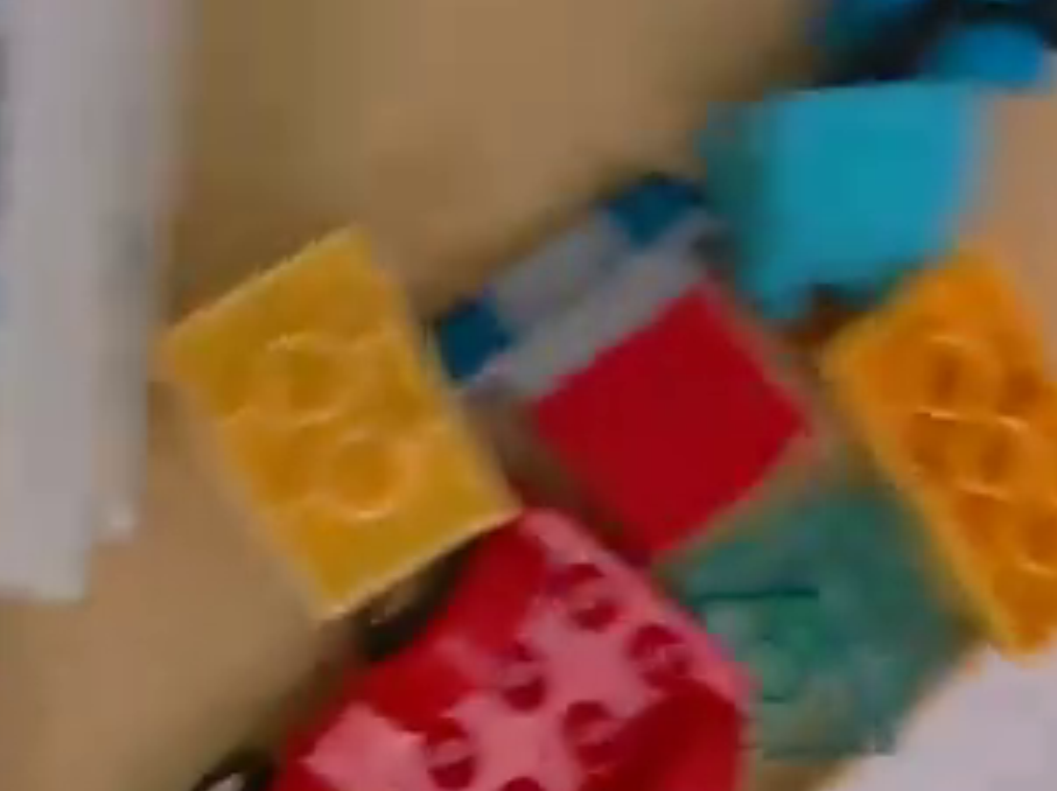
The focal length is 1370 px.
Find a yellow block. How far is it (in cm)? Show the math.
Location: (337, 418)
Opposite edges: (249, 278), (412, 572)
Size in the image = √((412 - 249)² + (572 - 278)²) = 336 px
Real size ≈ 4.8 cm
Depth = focal length · real size / size in the image = 1370 · 4.8 / 336 = 19.6 cm
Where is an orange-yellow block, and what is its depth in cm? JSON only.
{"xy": [995, 449], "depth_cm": 22.0}
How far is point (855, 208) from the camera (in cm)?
20.3
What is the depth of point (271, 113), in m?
0.211
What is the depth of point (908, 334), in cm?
21.4
